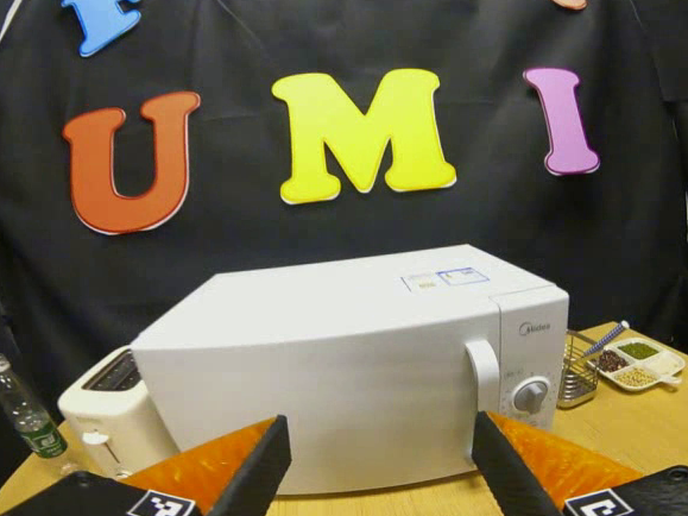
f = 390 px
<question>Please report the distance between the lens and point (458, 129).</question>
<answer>It's roughly 698 mm from the lens.</answer>
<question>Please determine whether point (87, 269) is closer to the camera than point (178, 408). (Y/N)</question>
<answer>N</answer>
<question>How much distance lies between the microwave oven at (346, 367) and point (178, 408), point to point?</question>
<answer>The distance is about 160 mm.</answer>
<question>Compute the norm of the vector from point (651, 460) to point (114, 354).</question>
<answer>roughly 695 mm</answer>
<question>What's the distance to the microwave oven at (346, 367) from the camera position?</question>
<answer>The microwave oven at (346, 367) sits about 292 mm away.</answer>
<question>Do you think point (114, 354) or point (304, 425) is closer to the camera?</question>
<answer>Should be point (304, 425).</answer>
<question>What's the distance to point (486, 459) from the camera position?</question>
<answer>Depth: 115 mm.</answer>
